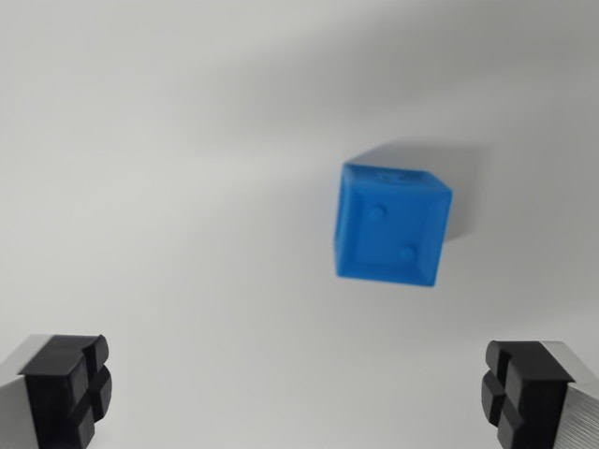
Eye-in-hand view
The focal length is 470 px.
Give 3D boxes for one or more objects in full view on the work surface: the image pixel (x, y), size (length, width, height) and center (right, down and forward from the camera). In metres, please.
- blue cube: [391, 224], [0.057, 0.057, 0.056], [0.050, -0.004, 0.282] m

